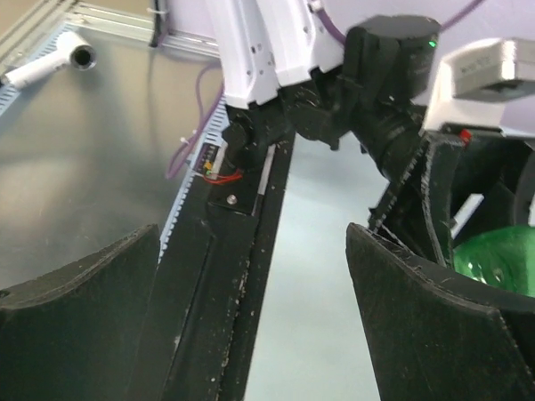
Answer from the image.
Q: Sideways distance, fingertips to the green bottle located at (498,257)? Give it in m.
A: 0.137 m right
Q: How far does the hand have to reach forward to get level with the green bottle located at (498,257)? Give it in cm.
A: 1.1 cm
